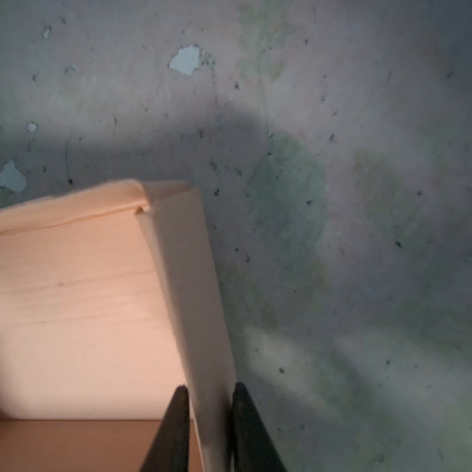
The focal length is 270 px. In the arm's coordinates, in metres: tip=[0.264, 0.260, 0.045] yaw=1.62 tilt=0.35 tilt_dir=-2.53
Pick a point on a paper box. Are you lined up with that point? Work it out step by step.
Paper box: pixel (75, 306)
Spot straight below the gripper: (203, 399)
Offset right in the image ≈ -0.065 m
Offset up in the image ≈ 0.019 m
Image right, in the arm's axes = (cos(yaw), sin(yaw)) = (cos(1.62), sin(1.62)) = (-0.049, 0.999)
Image up, in the arm's axes = (-sin(yaw), cos(yaw)) = (-0.999, -0.049)
Move = offset right × image right + offset up × image up = -0.065 × (-0.049, 0.999) + 0.019 × (-0.999, -0.049) = (-0.016, -0.066) m
Goal = tip + move = (0.264, 0.260) + (-0.016, -0.066) = (0.248, 0.194) m
Length of the move = √((-0.016)² + (-0.066)²) = 0.068 m
Lined up (within 0.02 m)? 0.068 ≥ 0.02, so no
